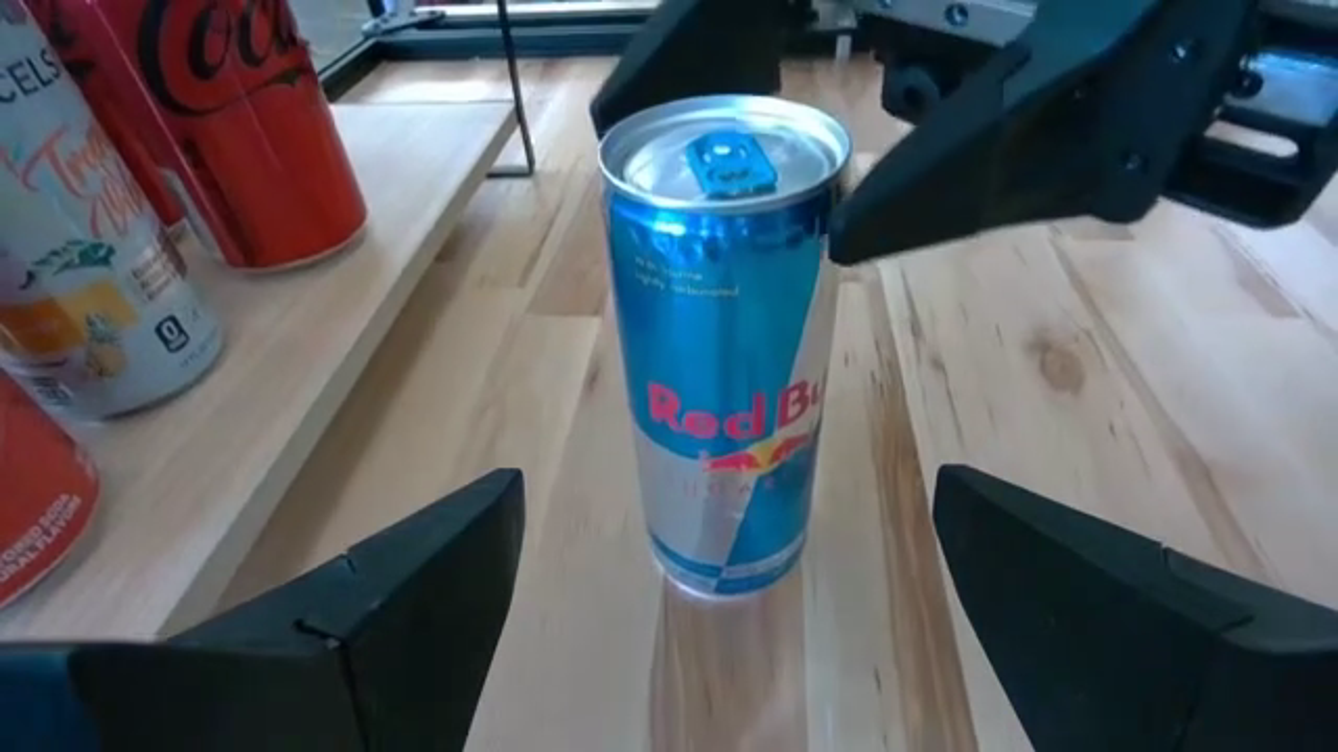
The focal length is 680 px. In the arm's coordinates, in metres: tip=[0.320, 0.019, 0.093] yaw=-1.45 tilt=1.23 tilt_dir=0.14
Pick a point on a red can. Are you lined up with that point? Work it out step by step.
Red can: pixel (216, 51)
Spot straight below the gripper: below the picture
Gap right in the picture: about -0.159 m
Gap up in the picture: about 0.167 m
Picture right, in the arm's axes = (cos(yaw), sin(yaw)) = (cos(-1.45), sin(-1.45)) = (0.121, -0.993)
Picture up, in the arm's axes = (-sin(yaw), cos(yaw)) = (0.993, 0.121)
Move = gap right * picture right + gap up * picture up = -0.159 * (0.121, -0.993) + 0.167 * (0.993, 0.121) = (0.147, 0.178) m
Goal = tip + move = (0.320, 0.019) + (0.147, 0.178) = (0.467, 0.197) m
Distance to move = sqrt(0.147^2 + 0.178^2) = 0.231 m
Lined up (within 0.02 m)? 0.231 >= 0.02, so no
